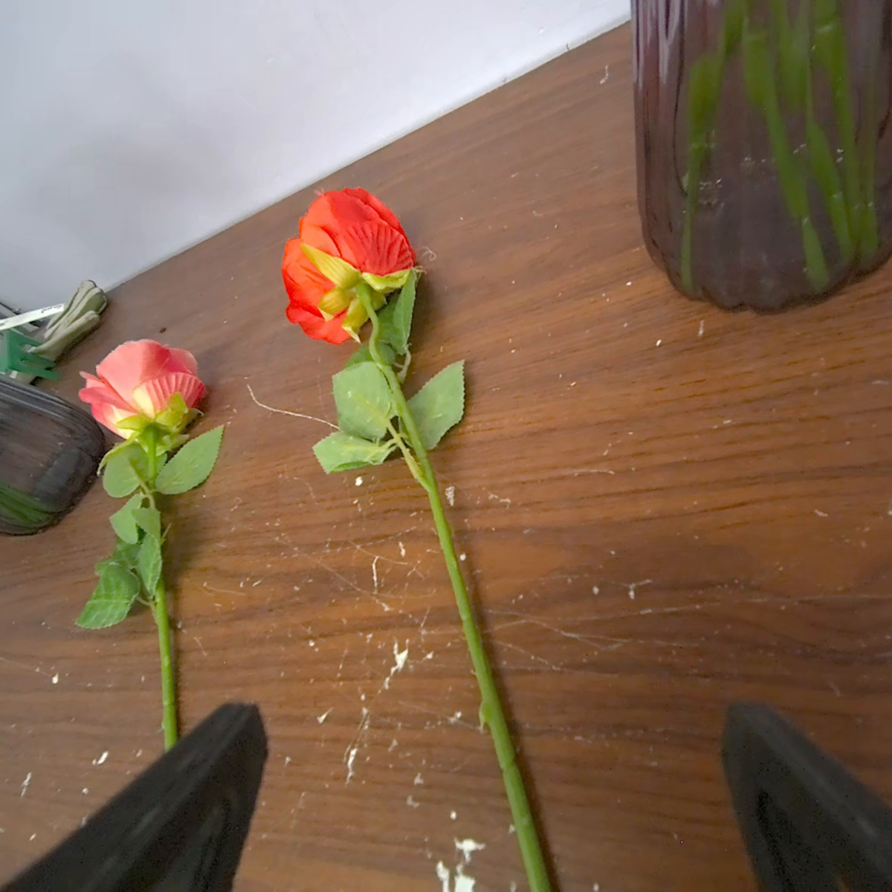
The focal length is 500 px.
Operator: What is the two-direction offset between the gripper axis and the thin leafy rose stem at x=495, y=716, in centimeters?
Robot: right 1.0 cm; down 6.5 cm
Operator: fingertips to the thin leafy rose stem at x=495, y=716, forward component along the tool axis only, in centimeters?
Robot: approximately 5.1 cm
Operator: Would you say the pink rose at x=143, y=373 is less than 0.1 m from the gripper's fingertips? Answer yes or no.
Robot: no
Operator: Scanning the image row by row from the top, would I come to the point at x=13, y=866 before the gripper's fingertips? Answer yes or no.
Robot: no
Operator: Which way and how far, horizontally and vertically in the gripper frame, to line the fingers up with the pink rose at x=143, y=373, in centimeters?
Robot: left 22.1 cm; down 2.3 cm
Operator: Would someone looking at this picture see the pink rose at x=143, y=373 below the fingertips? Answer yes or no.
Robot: no
